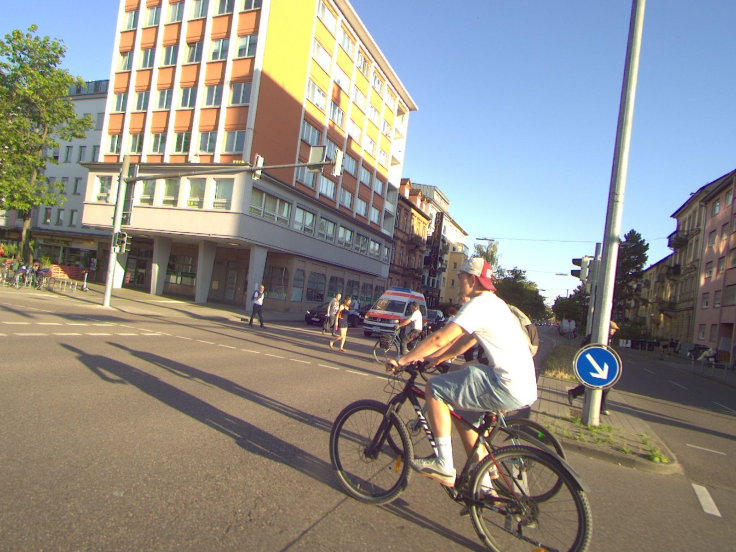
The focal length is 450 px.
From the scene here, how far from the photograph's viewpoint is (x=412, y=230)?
56811mm

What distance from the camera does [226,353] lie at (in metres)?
9.67

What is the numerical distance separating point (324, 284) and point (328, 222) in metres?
4.84

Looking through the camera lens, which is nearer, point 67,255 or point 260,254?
point 260,254

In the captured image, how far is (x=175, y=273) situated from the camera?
36319mm

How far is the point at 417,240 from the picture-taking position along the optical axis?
5622 centimetres

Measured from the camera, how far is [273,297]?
108 ft

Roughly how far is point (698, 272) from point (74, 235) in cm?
6010

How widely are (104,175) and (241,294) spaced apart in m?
12.0

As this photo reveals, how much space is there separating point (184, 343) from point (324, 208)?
986 inches

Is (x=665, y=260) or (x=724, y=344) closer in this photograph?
(x=724, y=344)

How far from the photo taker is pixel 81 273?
1535 inches

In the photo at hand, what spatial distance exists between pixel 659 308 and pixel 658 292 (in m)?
3.04

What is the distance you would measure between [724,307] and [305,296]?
33703 millimetres

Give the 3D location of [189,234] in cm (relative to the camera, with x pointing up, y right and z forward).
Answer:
(239, -1082, 2719)

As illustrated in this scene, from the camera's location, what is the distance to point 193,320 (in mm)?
18559

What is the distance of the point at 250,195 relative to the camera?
26400mm

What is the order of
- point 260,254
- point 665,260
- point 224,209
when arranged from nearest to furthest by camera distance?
1. point 224,209
2. point 260,254
3. point 665,260

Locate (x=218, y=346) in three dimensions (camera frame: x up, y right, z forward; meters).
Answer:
(-1.62, -3.57, 10.67)

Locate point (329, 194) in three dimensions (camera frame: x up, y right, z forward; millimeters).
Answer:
(6232, -3174, 36373)

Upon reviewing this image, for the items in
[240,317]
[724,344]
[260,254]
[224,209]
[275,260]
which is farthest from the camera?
[724,344]

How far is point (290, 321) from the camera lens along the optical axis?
26.4m

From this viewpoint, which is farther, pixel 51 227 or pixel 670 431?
pixel 51 227
